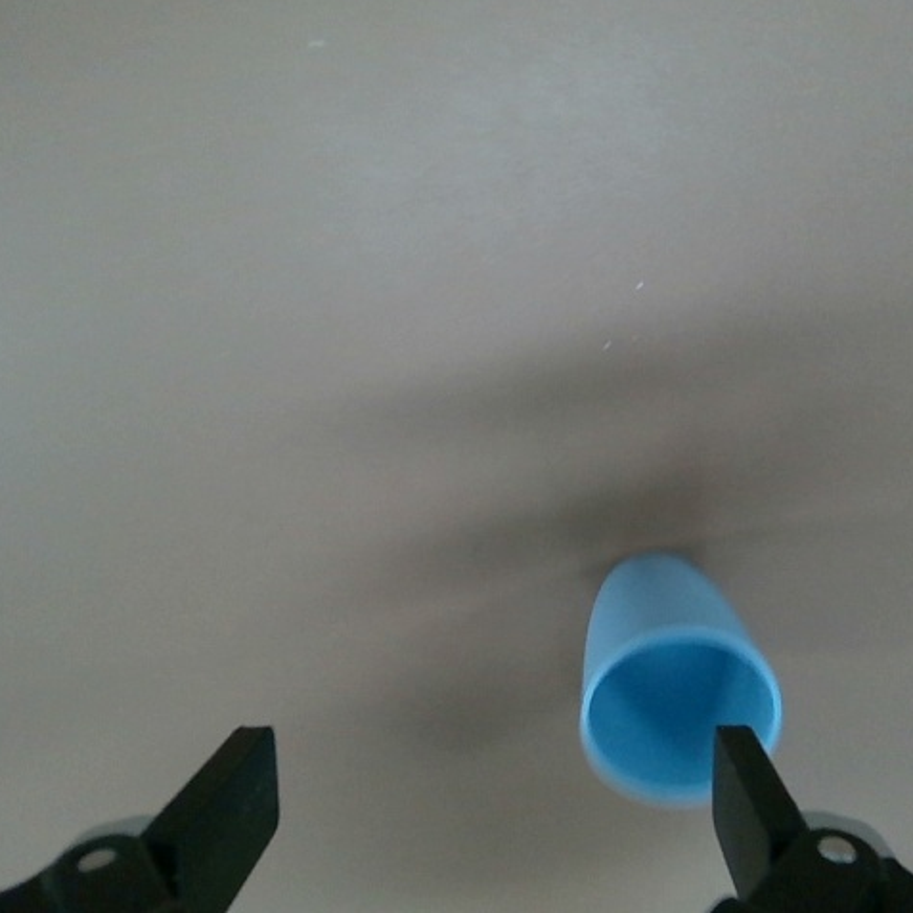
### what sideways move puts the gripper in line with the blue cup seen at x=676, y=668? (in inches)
3 in right

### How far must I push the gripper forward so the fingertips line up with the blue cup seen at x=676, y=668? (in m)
around 0.21 m

